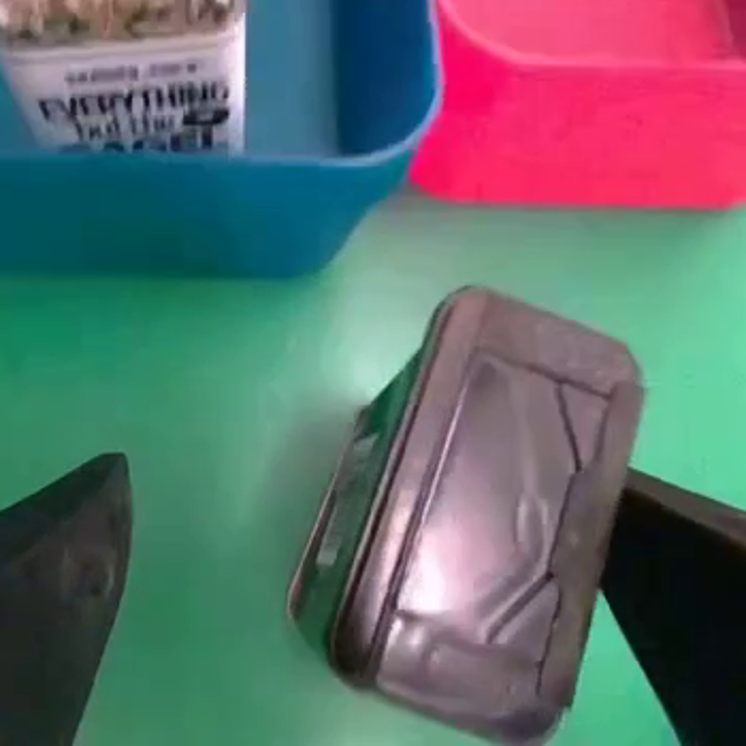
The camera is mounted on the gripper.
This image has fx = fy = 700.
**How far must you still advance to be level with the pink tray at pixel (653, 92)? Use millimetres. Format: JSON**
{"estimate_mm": 58}

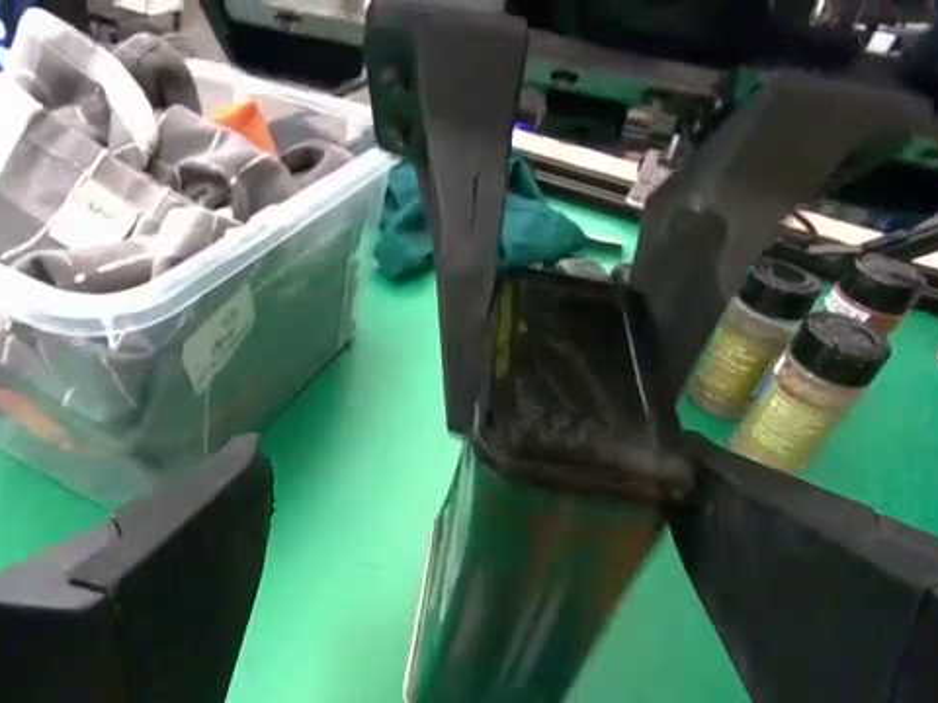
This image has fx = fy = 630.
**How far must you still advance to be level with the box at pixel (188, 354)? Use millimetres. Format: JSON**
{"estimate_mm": 161}

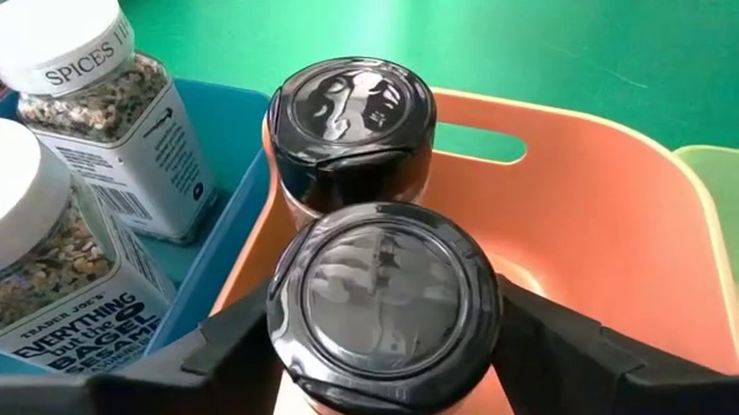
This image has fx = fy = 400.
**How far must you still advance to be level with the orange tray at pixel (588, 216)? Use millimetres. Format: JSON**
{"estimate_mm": 55}

